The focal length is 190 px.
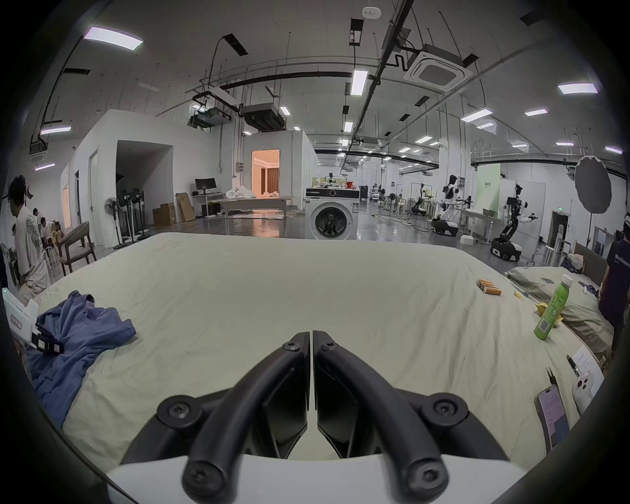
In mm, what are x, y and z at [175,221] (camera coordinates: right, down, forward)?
(-4037, -902, 4370)

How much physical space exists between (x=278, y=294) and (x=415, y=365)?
13.63 inches

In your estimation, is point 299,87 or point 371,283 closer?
point 371,283

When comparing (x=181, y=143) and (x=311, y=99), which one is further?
(x=311, y=99)

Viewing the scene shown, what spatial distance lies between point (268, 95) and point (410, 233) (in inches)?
301.27

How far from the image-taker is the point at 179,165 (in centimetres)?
415.0

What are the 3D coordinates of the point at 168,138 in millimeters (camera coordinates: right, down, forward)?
(-4064, -3150, 3460)

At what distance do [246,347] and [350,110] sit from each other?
31.677 ft

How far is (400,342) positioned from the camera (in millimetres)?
302

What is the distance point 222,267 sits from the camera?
0.589 meters

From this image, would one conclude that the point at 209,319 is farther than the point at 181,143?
No

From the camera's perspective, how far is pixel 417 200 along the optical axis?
7.002 meters

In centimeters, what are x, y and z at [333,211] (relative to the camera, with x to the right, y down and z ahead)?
(20.6, -45.9, 206.4)

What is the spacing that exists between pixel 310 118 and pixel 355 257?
9326 millimetres

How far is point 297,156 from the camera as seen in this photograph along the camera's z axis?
6140 millimetres

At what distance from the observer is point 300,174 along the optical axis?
6.349 metres

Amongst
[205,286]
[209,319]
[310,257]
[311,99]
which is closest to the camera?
[209,319]

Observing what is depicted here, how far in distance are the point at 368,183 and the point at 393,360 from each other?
7.968m

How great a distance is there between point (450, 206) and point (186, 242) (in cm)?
512.6

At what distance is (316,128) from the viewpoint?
299.14 inches

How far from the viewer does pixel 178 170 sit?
4.160m

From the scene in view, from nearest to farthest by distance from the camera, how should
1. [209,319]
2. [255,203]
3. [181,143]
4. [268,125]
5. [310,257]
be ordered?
[209,319]
[310,257]
[255,203]
[181,143]
[268,125]

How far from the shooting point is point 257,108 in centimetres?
436.6
